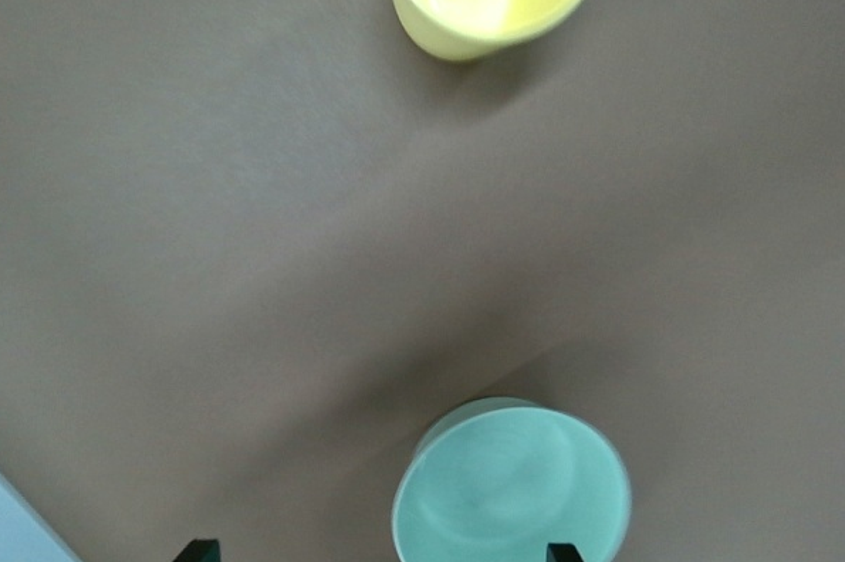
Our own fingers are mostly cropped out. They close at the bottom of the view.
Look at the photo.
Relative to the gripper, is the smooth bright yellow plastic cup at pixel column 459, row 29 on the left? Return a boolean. False
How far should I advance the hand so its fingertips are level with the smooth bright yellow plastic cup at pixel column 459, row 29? 0.032 metres or so.
